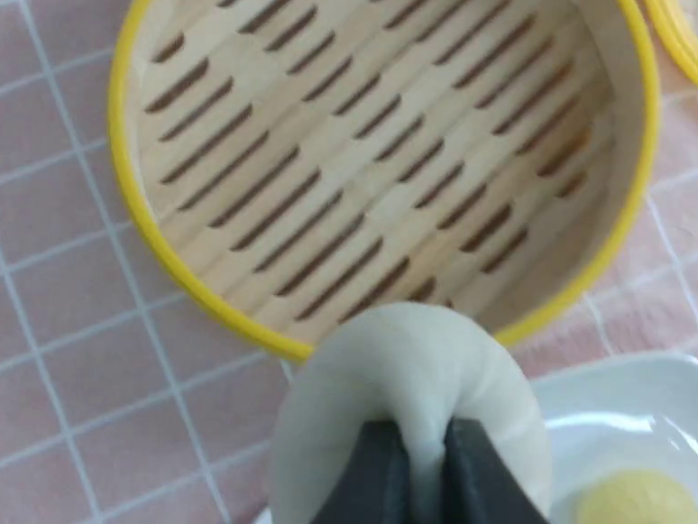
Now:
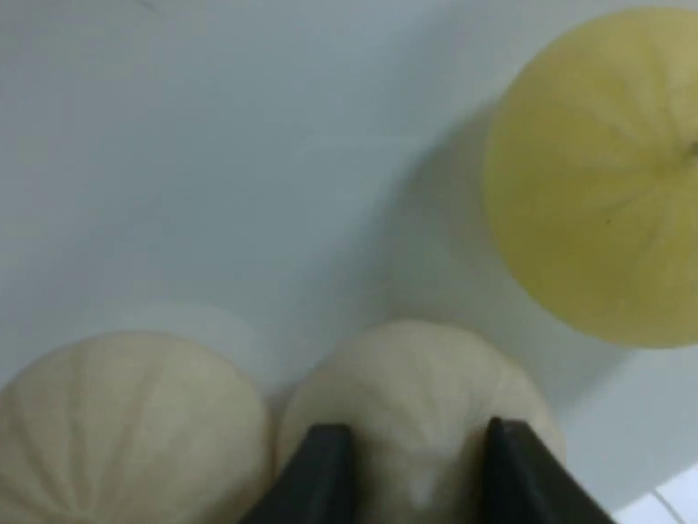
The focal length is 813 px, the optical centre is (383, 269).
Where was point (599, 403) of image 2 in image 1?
out of view
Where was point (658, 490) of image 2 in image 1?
out of view
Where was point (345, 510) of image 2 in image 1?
on the gripper
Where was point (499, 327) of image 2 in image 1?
out of view
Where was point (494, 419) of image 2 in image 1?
on the gripper
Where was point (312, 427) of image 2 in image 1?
on the gripper
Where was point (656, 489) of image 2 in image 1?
out of view
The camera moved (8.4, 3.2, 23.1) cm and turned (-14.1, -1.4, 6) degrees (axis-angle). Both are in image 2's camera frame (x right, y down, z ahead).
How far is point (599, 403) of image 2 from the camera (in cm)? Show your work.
In image 1: out of view, so can't triangulate
Estimated depth: about 15.9 cm
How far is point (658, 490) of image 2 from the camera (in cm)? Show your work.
In image 1: out of view, so can't triangulate
Estimated depth: about 16.2 cm
